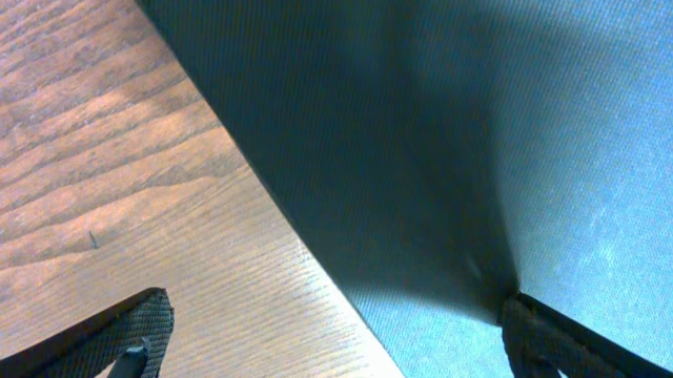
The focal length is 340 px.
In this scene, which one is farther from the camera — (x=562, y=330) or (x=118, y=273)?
(x=118, y=273)

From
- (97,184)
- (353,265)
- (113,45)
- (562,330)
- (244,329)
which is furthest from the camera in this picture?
(244,329)

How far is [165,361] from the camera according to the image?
8.31 inches

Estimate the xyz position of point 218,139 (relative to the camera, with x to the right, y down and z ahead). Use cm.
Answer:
(-5.8, -2.4, 16.4)

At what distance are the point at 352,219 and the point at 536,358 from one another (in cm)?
5.6

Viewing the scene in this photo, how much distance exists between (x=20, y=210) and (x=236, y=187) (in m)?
0.118

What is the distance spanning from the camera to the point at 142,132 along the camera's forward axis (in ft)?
0.537

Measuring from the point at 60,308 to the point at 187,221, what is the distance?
0.102m

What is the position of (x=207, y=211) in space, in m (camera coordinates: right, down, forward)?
(-0.068, 0.011, 0.177)

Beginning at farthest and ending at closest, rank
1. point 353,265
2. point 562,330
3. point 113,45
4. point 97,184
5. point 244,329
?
point 244,329, point 97,184, point 113,45, point 353,265, point 562,330

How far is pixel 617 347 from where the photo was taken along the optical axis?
0.065m

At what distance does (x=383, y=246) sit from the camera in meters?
0.094

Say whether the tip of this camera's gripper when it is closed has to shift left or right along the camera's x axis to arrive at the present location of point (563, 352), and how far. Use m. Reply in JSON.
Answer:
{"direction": "right", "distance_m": 0.048}

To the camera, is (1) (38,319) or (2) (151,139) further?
(1) (38,319)

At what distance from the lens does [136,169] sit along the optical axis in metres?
0.170

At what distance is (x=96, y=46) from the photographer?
15.1 centimetres

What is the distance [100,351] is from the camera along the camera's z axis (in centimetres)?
6.8

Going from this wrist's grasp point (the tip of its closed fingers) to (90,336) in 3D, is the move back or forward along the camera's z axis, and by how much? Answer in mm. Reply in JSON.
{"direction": "back", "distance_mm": 30}

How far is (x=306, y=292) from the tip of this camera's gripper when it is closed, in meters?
0.101

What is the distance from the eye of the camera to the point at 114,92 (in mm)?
158

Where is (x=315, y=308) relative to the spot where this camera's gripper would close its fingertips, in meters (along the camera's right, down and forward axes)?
(-0.013, 0.034, 0.100)

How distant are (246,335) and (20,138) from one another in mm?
156

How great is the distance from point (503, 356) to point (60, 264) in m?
0.223

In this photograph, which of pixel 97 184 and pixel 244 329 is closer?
pixel 97 184

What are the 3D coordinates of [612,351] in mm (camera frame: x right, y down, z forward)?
(51, 30, 63)

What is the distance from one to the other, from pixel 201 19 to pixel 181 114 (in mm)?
96

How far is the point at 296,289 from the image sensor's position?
0.627ft
